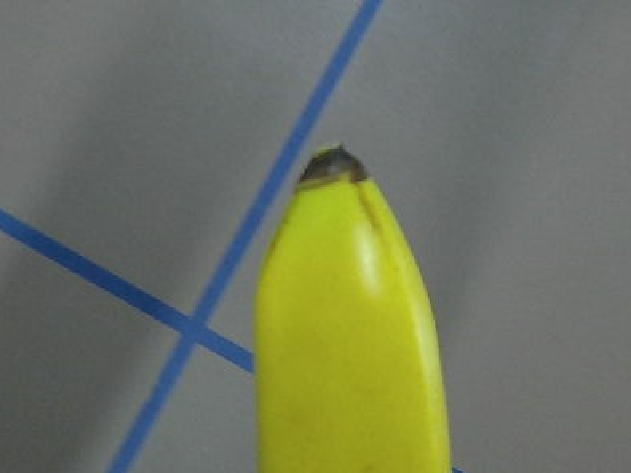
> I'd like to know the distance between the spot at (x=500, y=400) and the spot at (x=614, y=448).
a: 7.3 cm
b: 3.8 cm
a
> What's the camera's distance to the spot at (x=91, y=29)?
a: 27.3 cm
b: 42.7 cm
b
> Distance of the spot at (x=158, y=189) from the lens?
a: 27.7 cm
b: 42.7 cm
b
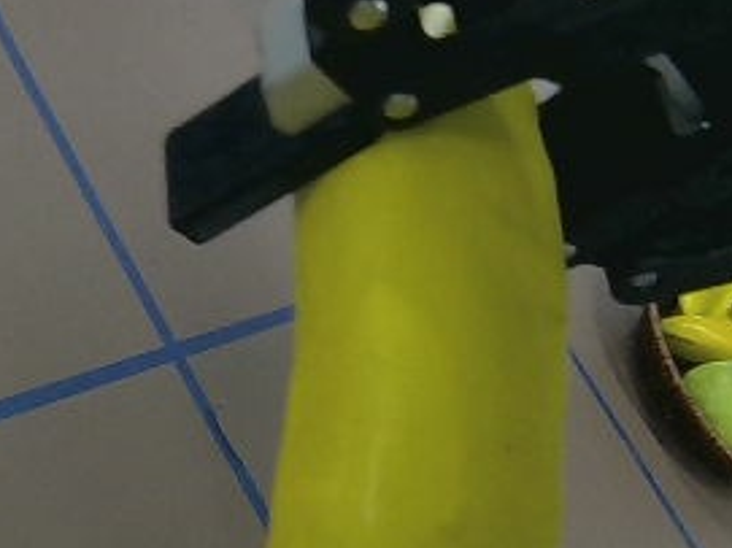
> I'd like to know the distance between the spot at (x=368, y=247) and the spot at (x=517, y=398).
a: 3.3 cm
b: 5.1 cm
a
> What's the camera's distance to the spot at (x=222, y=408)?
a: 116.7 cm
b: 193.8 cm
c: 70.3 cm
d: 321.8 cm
c
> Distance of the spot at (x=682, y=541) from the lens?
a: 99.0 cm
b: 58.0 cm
a
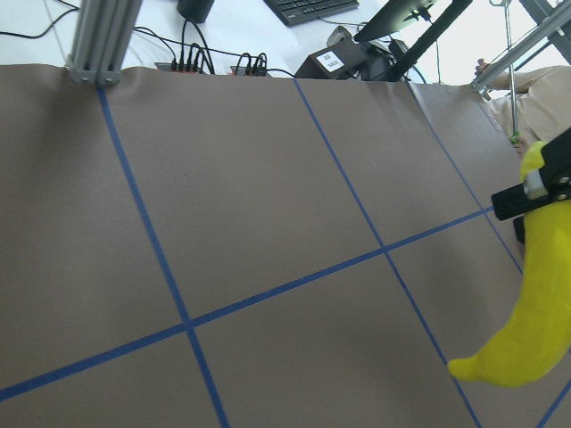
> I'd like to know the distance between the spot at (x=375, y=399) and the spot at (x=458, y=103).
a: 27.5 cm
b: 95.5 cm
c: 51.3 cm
b
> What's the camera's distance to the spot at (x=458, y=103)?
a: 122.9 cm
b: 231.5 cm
a
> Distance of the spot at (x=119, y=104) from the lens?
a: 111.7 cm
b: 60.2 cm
b
